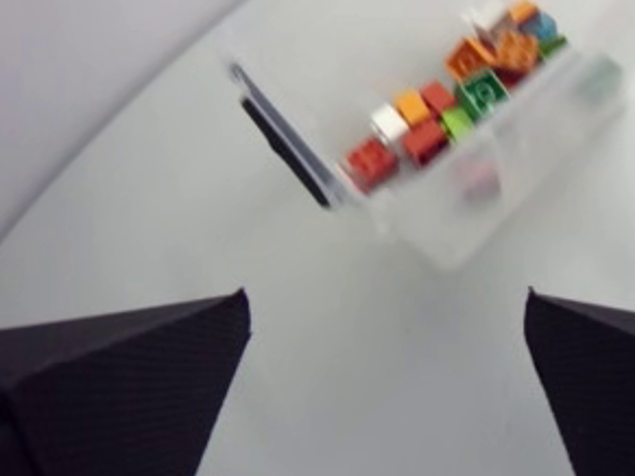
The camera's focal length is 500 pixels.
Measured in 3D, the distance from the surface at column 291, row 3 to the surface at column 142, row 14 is three hundred thirty-nine millimetres.
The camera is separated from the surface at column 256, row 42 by three hundred eight millimetres.
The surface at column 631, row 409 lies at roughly sixty-two millimetres from the camera.
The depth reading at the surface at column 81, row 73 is five hundred fifty-six millimetres.
